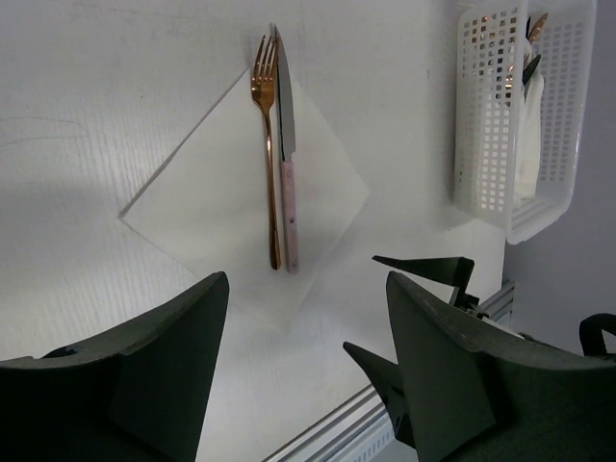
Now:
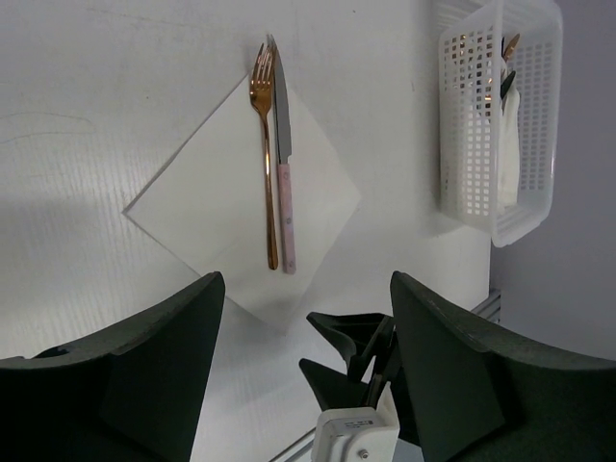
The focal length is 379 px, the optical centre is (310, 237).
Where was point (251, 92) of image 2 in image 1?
[253, 88]
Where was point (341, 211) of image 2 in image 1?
[347, 207]
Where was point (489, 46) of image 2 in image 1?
[512, 30]
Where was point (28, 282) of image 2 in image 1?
[22, 290]
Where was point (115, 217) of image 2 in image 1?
[110, 221]
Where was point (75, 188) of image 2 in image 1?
[67, 193]
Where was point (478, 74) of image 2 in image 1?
[499, 61]
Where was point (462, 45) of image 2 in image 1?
[483, 28]
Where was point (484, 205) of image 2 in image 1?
[499, 200]
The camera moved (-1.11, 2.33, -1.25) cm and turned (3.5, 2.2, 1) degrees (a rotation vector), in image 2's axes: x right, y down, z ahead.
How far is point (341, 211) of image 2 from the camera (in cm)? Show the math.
Same point in image 1: (347, 207)
Lens distortion: small
Corrected for the turn = (347, 207) rotated by (-3.5, -2.2, -1) degrees = (332, 230)
Shift in y = 230 - 211 = 19 px
Pixels from centre = 230 - 237 = -7 px
Depth = (focal length * move down - pixels from centre * move ahead) / shift = (379 * 2.33 - (-7) * (-1.25)) / 19 = (883.07 - 8.75) / 19 = 874.32 / 19 = 46.0 cm
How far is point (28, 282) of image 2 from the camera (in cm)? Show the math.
Same point in image 1: (22, 290)
Lens distortion: small
Corrected for the turn = (22, 290) rotated by (-3.5, -2.2, -1) degrees = (-4, 321)
Shift in y = 321 - 282 = 39 px
Pixels from centre = 321 - 237 = 84 px
Depth = (focal length * move down - pixels from centre * move ahead) / shift = (379 * 2.33 - 84 * (-1.25)) / 39 = (883.07 - (-105)) / 39 = 988.07 / 39 = 25.3 cm
